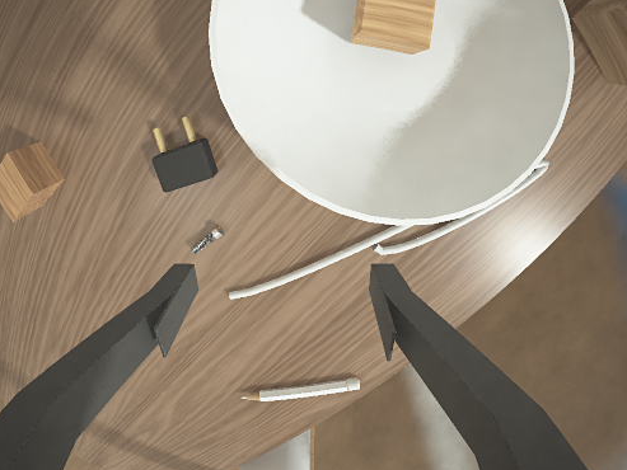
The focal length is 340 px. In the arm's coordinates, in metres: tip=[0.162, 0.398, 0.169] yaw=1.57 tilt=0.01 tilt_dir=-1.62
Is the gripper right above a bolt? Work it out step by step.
Bolt: at (209, 239)
Spot straight below the gripper: (296, 196)
Offset right in the image ≈ -0.053 m
Offset up in the image ≈ -0.025 m
Image right, in the arm's axes = (cos(yaw), sin(yaw)) = (cos(1.57), sin(1.57)) = (0.001, 1.000)
Image up, in the arm's axes = (-sin(yaw), cos(yaw)) = (-1.000, 0.001)
Move = offset right × image right + offset up × image up = -0.053 × (0.001, 1.000) + (-0.025) × (-1.000, 0.001) = (0.025, -0.053) m
Target = tip + move = (0.162, 0.398) + (0.025, -0.053) = (0.187, 0.345) m
Distance to move = √(0.025² + (-0.053)²) = 0.059 m
Lined up (within 0.02 m)? 0.059 ≥ 0.02, so no
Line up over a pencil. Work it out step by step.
Pencil: at (305, 390)
Spot straight below the gripper: (296, 196)
Offset right in the image ≈ 0.004 m
Offset up in the image ≈ -0.155 m
Image right, in the arm's axes = (cos(yaw), sin(yaw)) = (cos(1.57), sin(1.57)) = (0.001, 1.000)
Image up, in the arm's axes = (-sin(yaw), cos(yaw)) = (-1.000, 0.001)
Move = offset right × image right + offset up × image up = 0.004 × (0.001, 1.000) + (-0.155) × (-1.000, 0.001) = (0.155, 0.004) m
Target = tip + move = (0.162, 0.398) + (0.155, 0.004) = (0.317, 0.402) m
Distance to move = √(0.155² + 0.004²) = 0.155 m
Lined up before moving (within 0.02 m)? 0.155 ≥ 0.02, so no
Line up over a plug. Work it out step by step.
Plug: at (183, 160)
Spot straight below the gripper: (296, 196)
Offset right in the image ≈ -0.060 m
Offset up in the image ≈ 0.025 m
Image right, in the arm's axes = (cos(yaw), sin(yaw)) = (cos(1.57), sin(1.57)) = (0.001, 1.000)
Image up, in the arm's axes = (-sin(yaw), cos(yaw)) = (-1.000, 0.001)
Move = offset right × image right + offset up × image up = -0.060 × (0.001, 1.000) + 0.025 × (-1.000, 0.001) = (-0.025, -0.060) m
Target = tip + move = (0.162, 0.398) + (-0.025, -0.060) = (0.137, 0.338) m
Distance to move = √((-0.025)² + (-0.060)²) = 0.065 m
Lined up before moving (within 0.02 m)? 0.065 ≥ 0.02, so no
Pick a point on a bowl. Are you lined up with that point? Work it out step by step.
Bowl: at (382, 100)
Spot straight below the gripper: (296, 196)
Offset right in the image ≈ 0.046 m
Offset up in the image ≈ 0.055 m
Image right, in the arm's axes = (cos(yaw), sin(yaw)) = (cos(1.57), sin(1.57)) = (0.001, 1.000)
Image up, in the arm's axes = (-sin(yaw), cos(yaw)) = (-1.000, 0.001)
Move = offset right × image right + offset up × image up = 0.046 × (0.001, 1.000) + 0.055 × (-1.000, 0.001) = (-0.055, 0.046) m
Target = tip + move = (0.162, 0.398) + (-0.055, 0.046) = (0.107, 0.444) m
Distance to move = √((-0.055)² + 0.046²) = 0.072 m
Lined up (within 0.02 m)? 0.072 ≥ 0.02, so no
